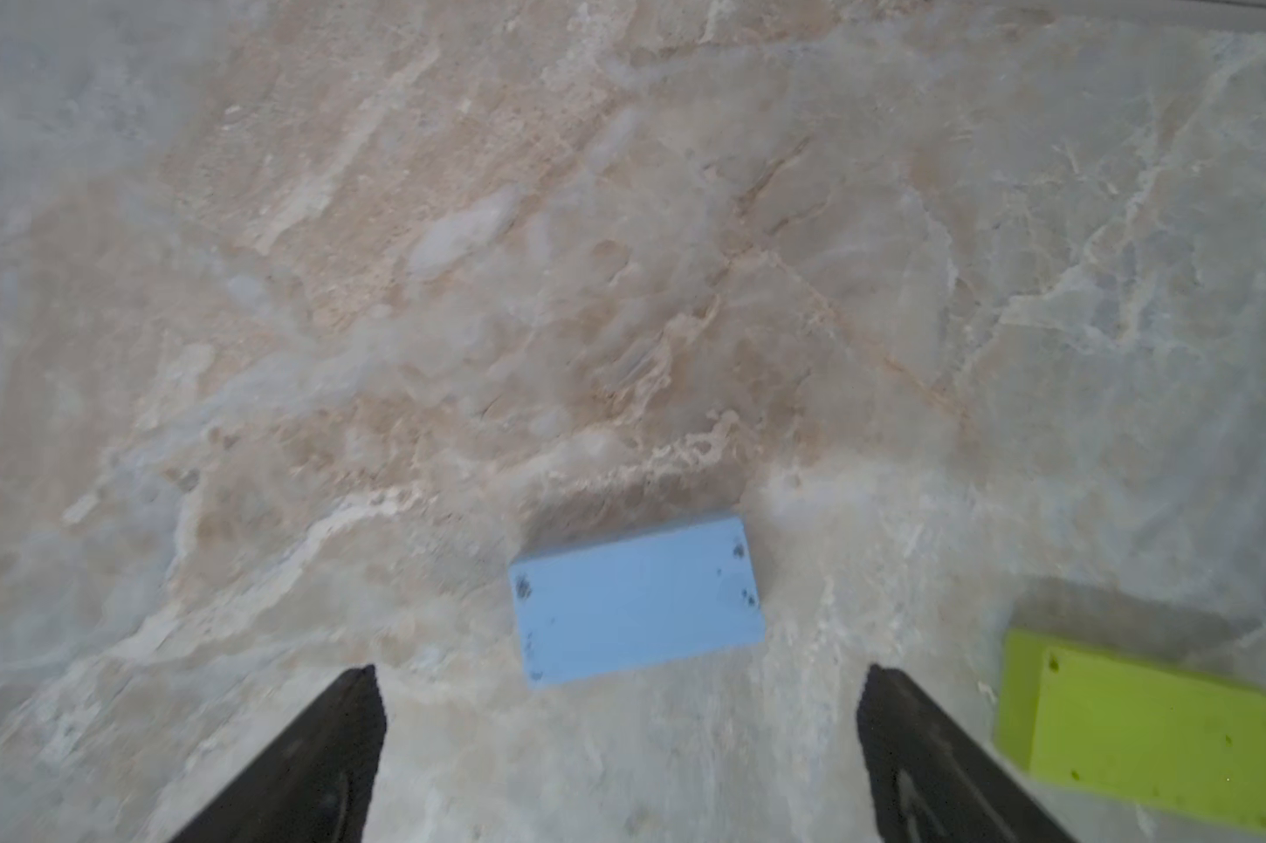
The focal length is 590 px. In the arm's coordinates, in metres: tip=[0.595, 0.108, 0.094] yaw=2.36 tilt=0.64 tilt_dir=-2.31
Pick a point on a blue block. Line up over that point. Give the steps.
Blue block: at (643, 599)
Where the gripper would land: (617, 625)
Gap right in the image ≈ 0.006 m
Gap up in the image ≈ 0.006 m
Image right, in the arm's axes = (cos(yaw), sin(yaw)) = (cos(2.36), sin(2.36)) = (-0.710, 0.704)
Image up, in the arm's axes = (-sin(yaw), cos(yaw)) = (-0.704, -0.710)
Move = gap right × image right + gap up × image up = 0.006 × (-0.710, 0.704) + 0.006 × (-0.704, -0.710) = (-0.008, 0.000) m
Target = tip + move = (0.595, 0.108) + (-0.008, 0.000) = (0.587, 0.108) m
Length of the move = √((-0.008)² + 0.000²) = 0.008 m
Lined up already (within 0.02 m)? 0.008 < 0.02, so yes
